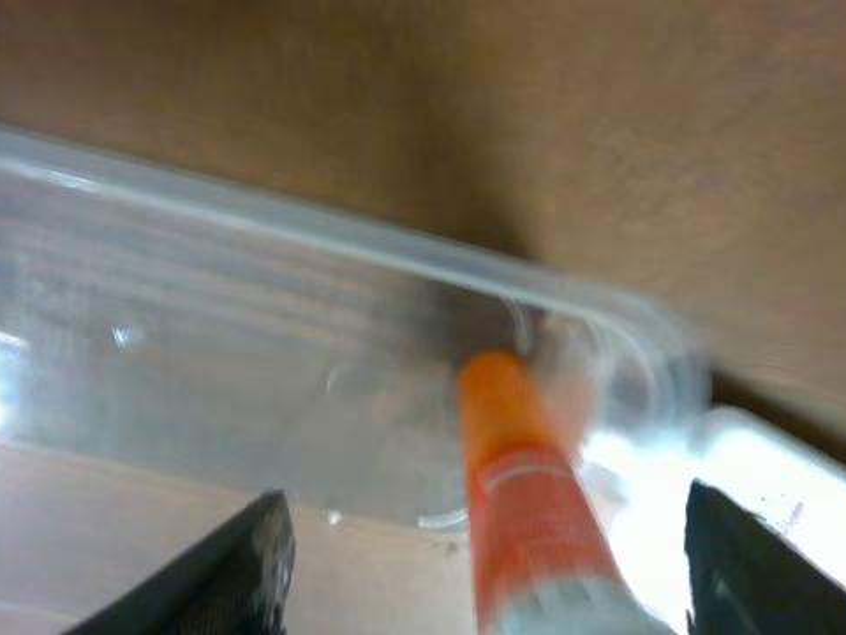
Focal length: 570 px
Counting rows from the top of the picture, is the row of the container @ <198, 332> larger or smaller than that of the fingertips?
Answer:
Smaller.
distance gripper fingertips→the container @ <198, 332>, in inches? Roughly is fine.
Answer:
About 6 inches.
